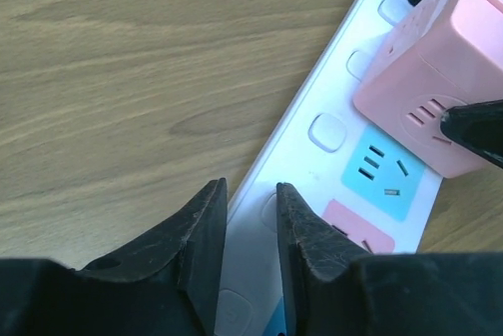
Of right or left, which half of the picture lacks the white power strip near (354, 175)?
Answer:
left
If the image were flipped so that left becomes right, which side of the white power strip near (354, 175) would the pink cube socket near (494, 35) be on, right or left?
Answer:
left
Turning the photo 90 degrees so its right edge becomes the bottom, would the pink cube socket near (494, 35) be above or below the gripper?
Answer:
below
